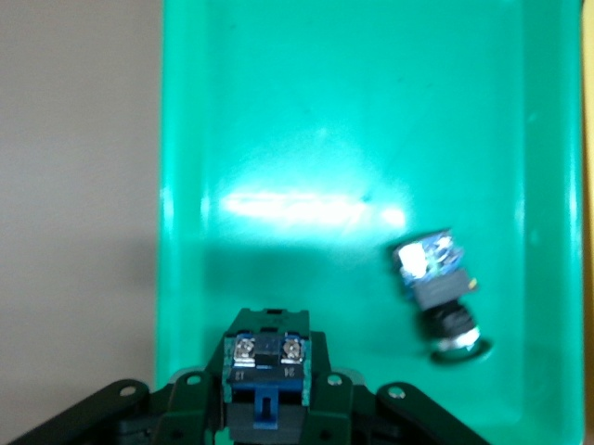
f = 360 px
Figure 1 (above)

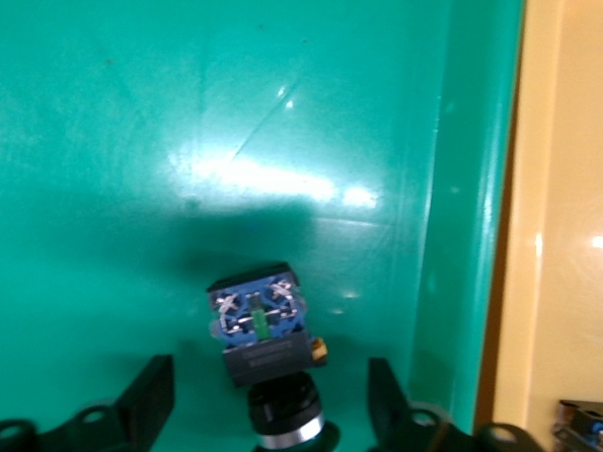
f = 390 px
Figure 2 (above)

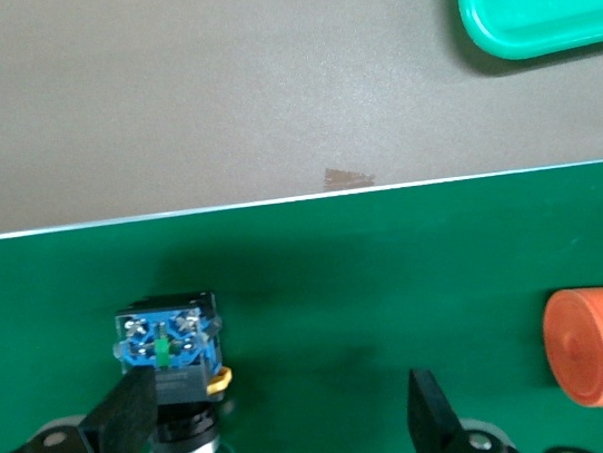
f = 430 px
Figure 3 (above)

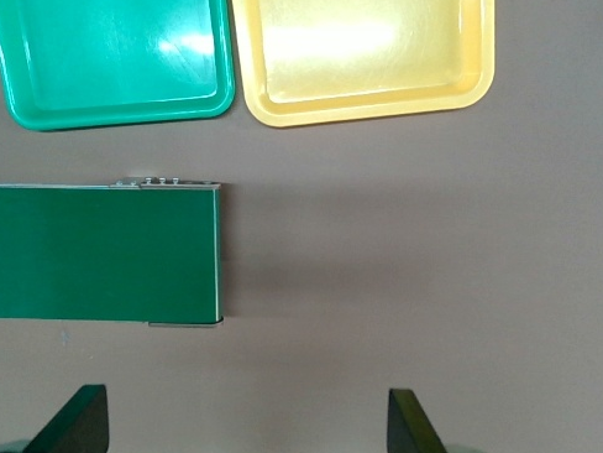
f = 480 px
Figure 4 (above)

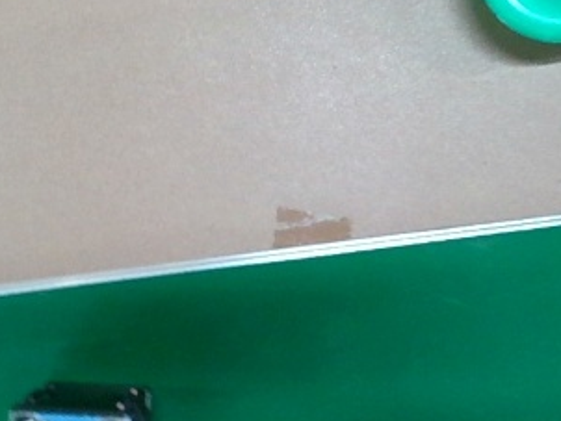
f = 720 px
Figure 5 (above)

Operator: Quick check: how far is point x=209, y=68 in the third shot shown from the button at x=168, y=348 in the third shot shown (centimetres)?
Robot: 16
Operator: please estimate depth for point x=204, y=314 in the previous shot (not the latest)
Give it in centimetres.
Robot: 53
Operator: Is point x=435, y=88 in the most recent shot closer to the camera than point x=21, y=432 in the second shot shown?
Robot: no
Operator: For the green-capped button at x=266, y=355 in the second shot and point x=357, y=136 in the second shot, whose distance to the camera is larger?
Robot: point x=357, y=136 in the second shot
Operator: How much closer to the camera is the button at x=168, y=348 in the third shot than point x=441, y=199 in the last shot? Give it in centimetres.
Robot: 10
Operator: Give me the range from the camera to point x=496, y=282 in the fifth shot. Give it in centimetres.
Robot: 21
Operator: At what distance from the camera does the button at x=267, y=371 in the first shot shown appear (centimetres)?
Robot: 12
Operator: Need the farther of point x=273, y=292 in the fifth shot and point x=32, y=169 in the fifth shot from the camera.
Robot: point x=32, y=169 in the fifth shot
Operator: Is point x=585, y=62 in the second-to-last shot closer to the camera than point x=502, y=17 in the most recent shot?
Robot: no
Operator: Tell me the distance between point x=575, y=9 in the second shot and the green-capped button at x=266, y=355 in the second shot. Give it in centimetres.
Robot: 21
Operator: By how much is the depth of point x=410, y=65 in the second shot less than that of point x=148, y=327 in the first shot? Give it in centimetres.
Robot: 5
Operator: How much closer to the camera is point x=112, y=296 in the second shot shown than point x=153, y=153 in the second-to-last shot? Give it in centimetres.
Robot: 38
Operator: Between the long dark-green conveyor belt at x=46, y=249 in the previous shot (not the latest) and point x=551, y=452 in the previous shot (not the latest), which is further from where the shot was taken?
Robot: point x=551, y=452 in the previous shot (not the latest)
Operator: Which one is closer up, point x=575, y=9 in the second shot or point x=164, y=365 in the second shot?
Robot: point x=164, y=365 in the second shot
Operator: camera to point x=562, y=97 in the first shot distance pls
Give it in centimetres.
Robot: 22
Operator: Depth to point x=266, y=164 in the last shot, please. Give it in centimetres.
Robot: 28
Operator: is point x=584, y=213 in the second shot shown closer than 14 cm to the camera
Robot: no
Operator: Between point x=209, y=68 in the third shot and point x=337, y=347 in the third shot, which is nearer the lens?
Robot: point x=337, y=347 in the third shot
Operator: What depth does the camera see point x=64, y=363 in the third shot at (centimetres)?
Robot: 20
